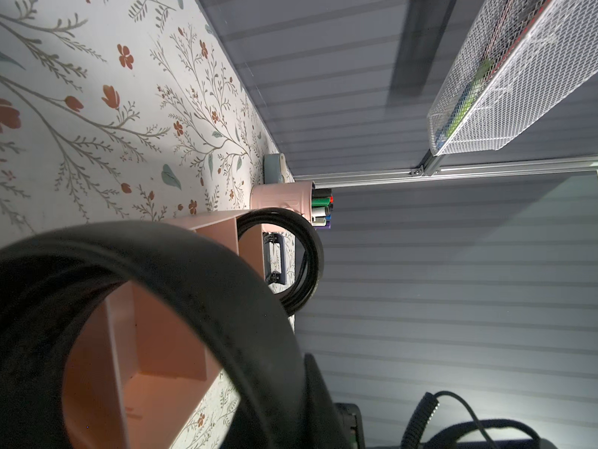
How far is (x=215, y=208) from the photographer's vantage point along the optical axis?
340mm

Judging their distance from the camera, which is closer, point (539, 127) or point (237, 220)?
point (237, 220)

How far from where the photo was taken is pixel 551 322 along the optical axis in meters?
0.770

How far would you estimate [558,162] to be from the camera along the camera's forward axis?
804mm

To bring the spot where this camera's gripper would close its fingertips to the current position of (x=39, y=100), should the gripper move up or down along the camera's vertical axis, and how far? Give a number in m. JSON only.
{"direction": "up", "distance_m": 0.118}

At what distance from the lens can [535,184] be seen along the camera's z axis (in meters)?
0.829

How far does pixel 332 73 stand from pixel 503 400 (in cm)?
94.3

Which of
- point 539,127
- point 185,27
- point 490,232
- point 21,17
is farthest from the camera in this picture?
point 490,232

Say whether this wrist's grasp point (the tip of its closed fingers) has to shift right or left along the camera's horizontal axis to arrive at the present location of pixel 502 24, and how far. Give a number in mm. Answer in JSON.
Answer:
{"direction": "right", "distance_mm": 230}

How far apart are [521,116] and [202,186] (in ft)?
1.624

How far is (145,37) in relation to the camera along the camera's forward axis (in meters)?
0.220

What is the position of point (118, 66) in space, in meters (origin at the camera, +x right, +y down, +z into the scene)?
(-0.144, -0.118, 0.191)

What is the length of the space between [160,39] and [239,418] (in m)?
0.304

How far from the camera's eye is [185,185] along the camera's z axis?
27.2 centimetres

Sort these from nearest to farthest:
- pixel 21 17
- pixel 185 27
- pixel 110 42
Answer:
pixel 21 17 < pixel 110 42 < pixel 185 27

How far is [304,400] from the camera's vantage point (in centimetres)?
6.9

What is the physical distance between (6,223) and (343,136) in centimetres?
66.4

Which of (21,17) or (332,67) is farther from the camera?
(332,67)

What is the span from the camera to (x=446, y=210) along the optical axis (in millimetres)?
864

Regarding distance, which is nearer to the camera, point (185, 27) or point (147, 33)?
point (147, 33)

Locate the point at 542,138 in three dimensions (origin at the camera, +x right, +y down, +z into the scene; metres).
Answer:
(0.633, -0.211, 0.699)

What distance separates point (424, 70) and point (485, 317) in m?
0.702

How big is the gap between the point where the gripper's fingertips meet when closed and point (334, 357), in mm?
854

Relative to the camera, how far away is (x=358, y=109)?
1.889 ft

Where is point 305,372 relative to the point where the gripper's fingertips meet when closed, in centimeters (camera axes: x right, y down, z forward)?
(0.8, -0.8, -1.7)

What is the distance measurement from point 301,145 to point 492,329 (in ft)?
2.508

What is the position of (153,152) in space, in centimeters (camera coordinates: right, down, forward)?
(-13.6, -6.2, 22.6)
